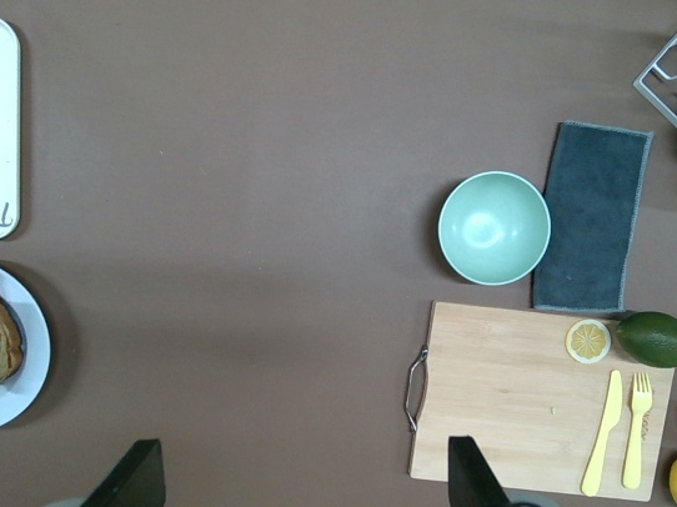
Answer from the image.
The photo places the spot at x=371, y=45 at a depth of 596 millimeters.
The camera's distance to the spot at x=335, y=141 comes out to 602 millimeters.
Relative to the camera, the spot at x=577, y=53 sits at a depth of 603 millimeters.
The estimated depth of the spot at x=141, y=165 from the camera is 599 millimeters.
